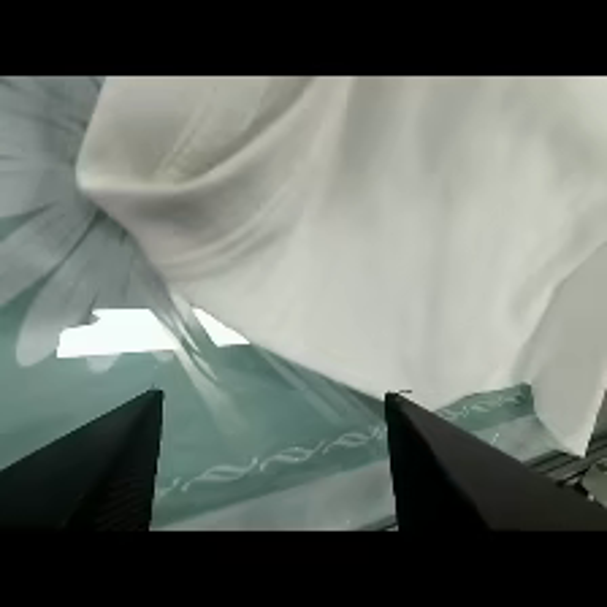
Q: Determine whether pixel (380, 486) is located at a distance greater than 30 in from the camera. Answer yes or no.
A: no
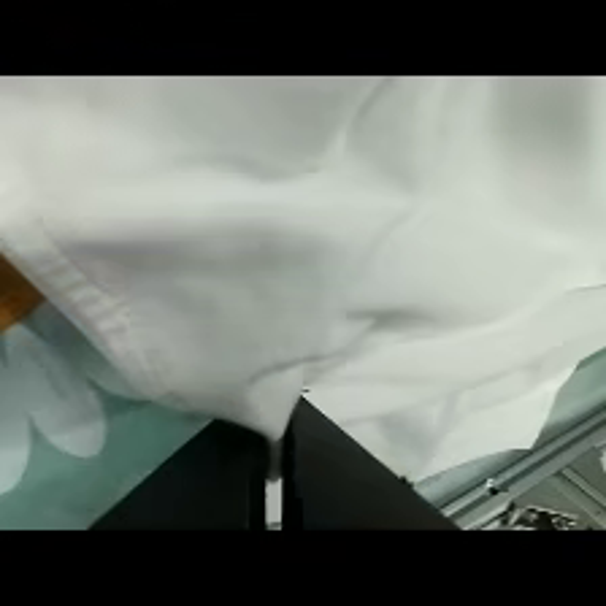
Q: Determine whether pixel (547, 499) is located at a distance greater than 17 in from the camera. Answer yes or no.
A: no
